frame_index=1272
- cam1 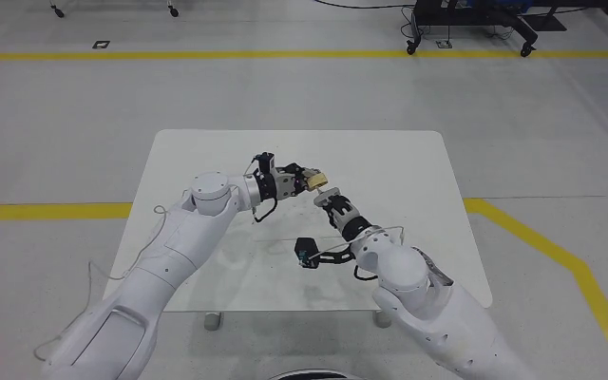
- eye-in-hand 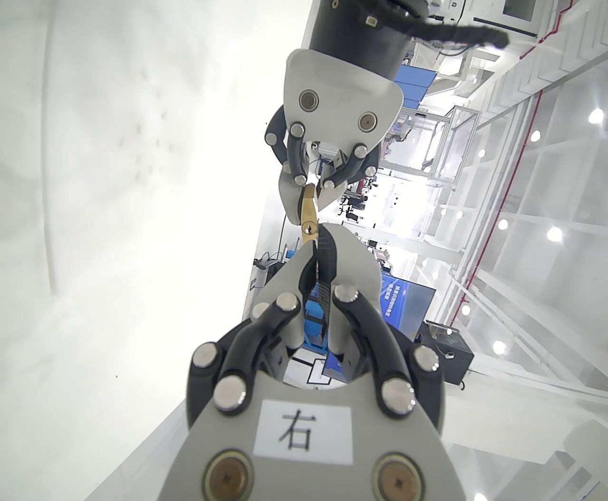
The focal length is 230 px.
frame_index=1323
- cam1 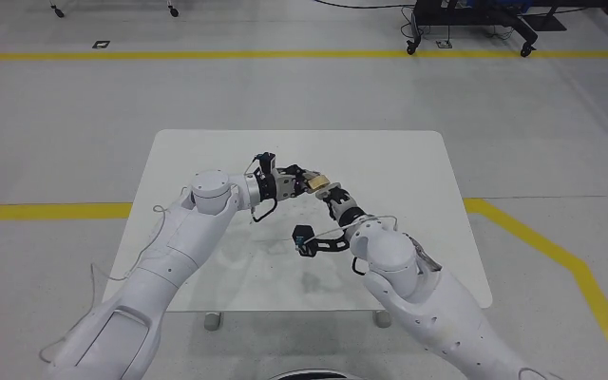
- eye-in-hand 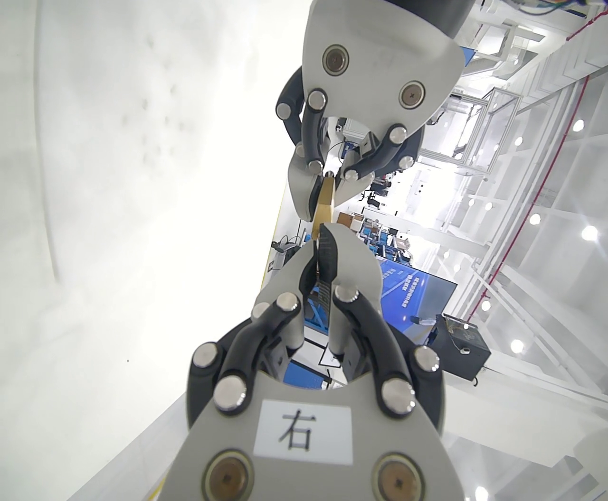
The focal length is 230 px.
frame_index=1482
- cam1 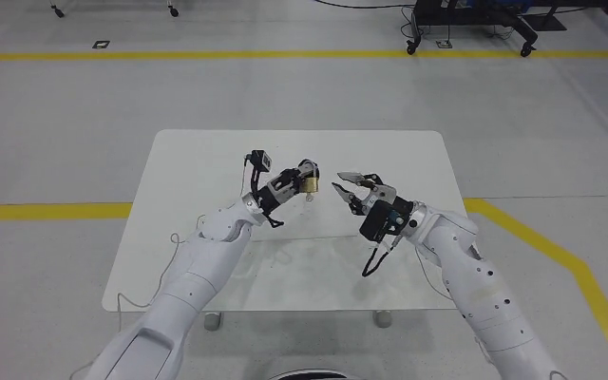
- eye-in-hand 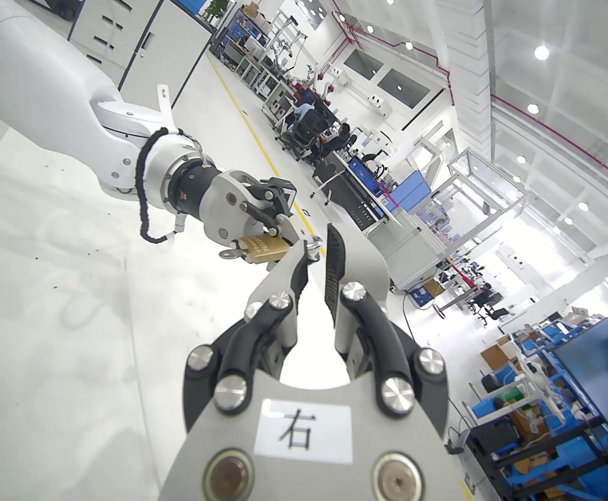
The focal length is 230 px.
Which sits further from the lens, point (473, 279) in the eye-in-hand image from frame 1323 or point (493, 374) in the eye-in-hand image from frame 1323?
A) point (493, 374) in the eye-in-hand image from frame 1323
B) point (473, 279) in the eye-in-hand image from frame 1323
B) point (473, 279) in the eye-in-hand image from frame 1323
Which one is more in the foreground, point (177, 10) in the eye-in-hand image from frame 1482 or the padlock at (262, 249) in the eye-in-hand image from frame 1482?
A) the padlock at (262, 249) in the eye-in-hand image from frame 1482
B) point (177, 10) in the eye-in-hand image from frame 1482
A) the padlock at (262, 249) in the eye-in-hand image from frame 1482
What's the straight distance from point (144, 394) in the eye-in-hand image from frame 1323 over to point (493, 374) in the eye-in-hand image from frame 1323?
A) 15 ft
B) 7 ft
A) 15 ft
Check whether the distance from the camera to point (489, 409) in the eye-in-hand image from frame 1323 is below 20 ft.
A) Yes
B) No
A) Yes
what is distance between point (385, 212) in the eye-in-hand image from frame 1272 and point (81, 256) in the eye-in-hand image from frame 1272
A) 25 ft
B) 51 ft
A) 25 ft
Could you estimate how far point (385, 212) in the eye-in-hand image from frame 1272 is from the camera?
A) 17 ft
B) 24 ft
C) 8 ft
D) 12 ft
B) 24 ft
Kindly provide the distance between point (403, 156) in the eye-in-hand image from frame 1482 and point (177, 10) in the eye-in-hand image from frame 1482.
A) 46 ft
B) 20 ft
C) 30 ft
B) 20 ft
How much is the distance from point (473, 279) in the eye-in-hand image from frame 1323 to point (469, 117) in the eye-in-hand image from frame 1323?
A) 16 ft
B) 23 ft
A) 16 ft
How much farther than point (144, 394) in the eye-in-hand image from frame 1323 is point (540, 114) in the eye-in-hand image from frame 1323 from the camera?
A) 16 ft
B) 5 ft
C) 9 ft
A) 16 ft
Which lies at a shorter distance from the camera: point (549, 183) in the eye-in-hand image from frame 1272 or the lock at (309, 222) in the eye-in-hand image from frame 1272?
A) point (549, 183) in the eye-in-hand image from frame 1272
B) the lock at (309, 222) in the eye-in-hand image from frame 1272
B) the lock at (309, 222) in the eye-in-hand image from frame 1272
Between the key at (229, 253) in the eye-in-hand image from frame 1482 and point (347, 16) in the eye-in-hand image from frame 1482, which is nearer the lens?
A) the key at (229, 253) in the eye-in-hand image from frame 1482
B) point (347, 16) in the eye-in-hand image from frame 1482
A) the key at (229, 253) in the eye-in-hand image from frame 1482
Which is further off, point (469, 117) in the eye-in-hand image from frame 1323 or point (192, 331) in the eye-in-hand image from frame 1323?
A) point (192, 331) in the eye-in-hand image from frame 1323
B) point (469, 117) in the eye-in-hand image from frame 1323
B) point (469, 117) in the eye-in-hand image from frame 1323
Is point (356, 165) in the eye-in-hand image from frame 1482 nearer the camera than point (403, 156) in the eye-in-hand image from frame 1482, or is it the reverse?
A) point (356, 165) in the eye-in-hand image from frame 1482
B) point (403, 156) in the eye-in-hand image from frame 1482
A) point (356, 165) in the eye-in-hand image from frame 1482
